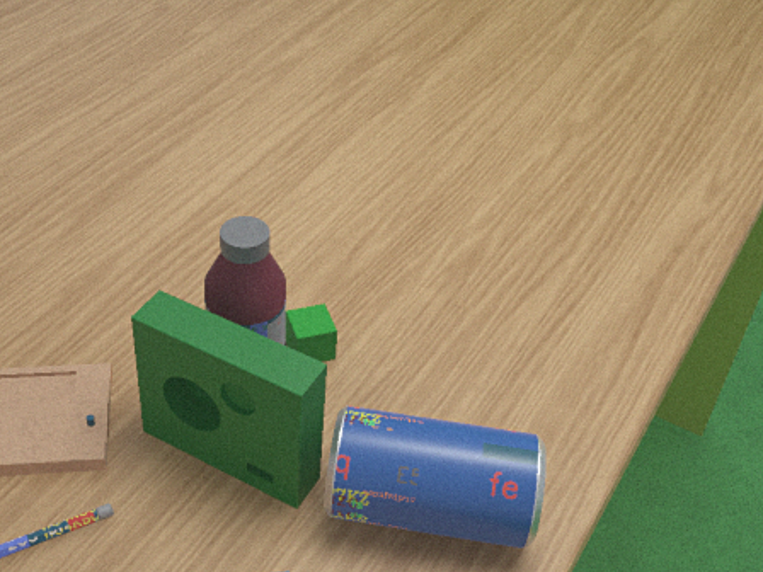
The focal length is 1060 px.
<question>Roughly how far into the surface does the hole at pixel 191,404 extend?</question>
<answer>roughly 1.9 centimetres</answer>
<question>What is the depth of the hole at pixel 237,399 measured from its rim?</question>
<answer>roughly 0.5 centimetres</answer>
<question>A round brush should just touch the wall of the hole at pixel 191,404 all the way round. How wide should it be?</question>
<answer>roughly 4.2 centimetres</answer>
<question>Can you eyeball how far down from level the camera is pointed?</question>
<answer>roughly 42 deg</answer>
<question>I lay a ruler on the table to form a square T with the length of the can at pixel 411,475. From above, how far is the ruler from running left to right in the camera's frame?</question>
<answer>roughly 87 deg</answer>
